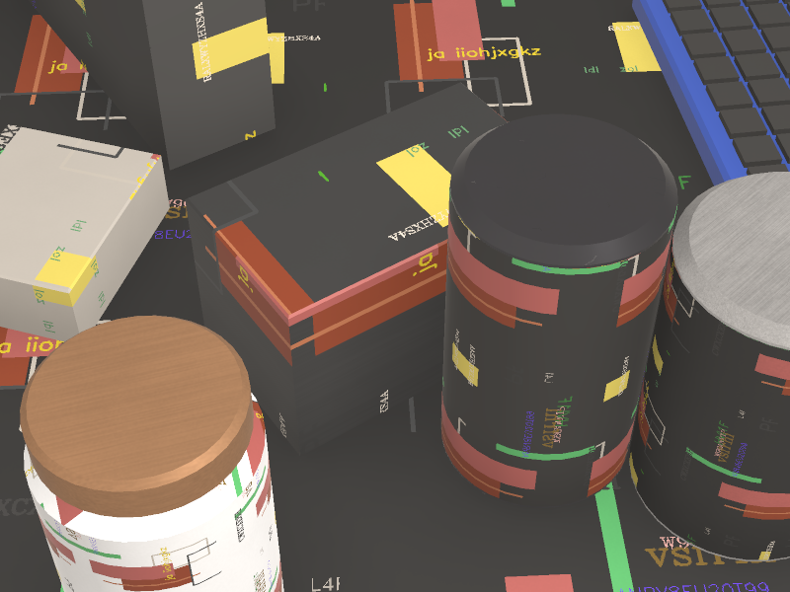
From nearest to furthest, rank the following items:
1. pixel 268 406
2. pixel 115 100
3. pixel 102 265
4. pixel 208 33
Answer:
pixel 268 406 < pixel 102 265 < pixel 208 33 < pixel 115 100

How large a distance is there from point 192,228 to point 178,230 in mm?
88

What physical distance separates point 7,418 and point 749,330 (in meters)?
0.265

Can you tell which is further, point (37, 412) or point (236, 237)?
point (236, 237)

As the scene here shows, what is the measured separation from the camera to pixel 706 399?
0.389 m

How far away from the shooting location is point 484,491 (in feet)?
1.476

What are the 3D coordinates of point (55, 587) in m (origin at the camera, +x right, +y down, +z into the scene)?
(-0.110, 0.094, 0.430)

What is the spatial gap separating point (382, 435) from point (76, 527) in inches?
6.04

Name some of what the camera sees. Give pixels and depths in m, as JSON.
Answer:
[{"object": "jar", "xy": [151, 462], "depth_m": 0.331}]

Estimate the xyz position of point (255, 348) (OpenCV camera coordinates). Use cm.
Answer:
(-4.8, 1.8, 45.8)

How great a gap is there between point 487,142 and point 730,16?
0.277 meters

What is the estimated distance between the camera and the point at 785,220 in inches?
15.31

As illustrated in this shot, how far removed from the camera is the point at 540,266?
36.6 cm

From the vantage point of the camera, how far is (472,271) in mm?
385

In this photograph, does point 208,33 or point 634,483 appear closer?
point 634,483

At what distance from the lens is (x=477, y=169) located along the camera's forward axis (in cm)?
38.7

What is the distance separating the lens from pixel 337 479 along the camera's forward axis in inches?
18.10

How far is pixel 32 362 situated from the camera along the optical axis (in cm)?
49.7
